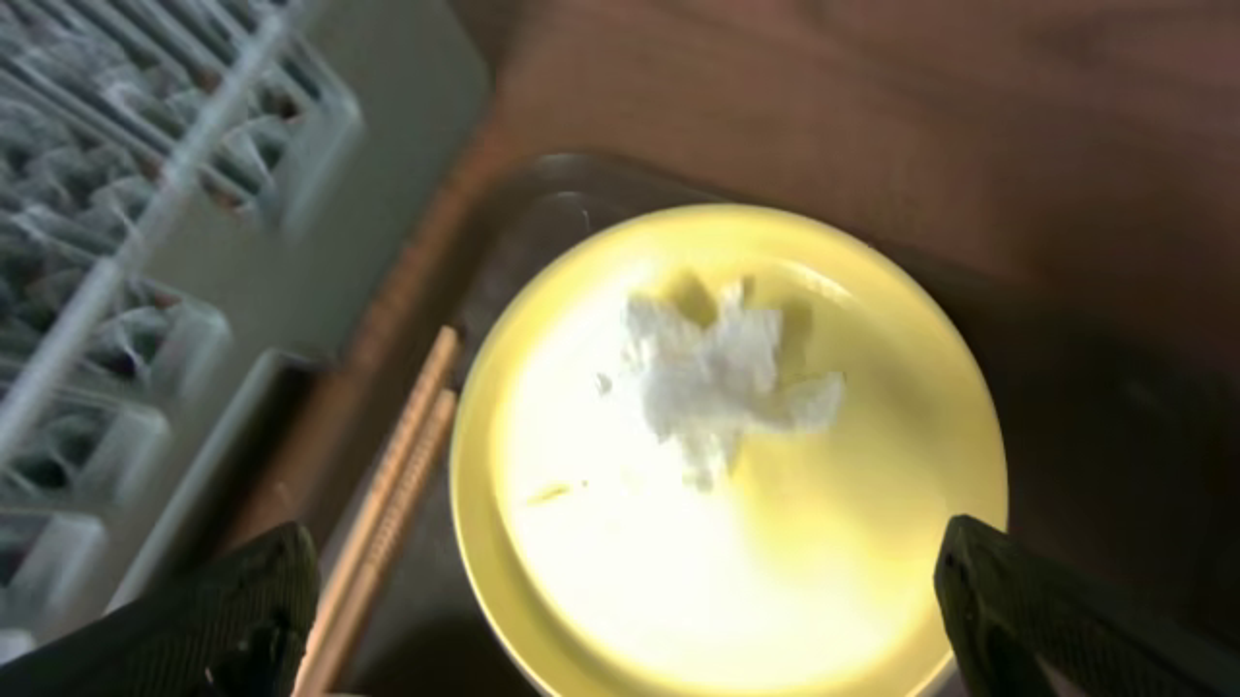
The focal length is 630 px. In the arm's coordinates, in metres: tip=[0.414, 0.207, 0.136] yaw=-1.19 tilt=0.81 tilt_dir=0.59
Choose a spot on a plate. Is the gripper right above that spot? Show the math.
Plate: at (665, 589)
Where the gripper would land: (695, 579)
Offset right in the image ~ -0.010 m
Offset up in the image ~ -0.004 m
Image right, in the arm's axes = (cos(yaw), sin(yaw)) = (cos(-1.19), sin(-1.19)) = (0.372, -0.928)
Image up, in the arm's axes = (-sin(yaw), cos(yaw)) = (0.928, 0.372)
Move = offset right * image right + offset up * image up = -0.010 * (0.372, -0.928) + (-0.004) * (0.928, 0.372) = (-0.007, 0.008) m
Goal = tip + move = (0.414, 0.207) + (-0.007, 0.008) = (0.407, 0.215) m
Length of the move = sqrt((-0.007)**2 + 0.008**2) = 0.011 m
Lined up (within 0.02 m)? 0.011 < 0.02, so yes
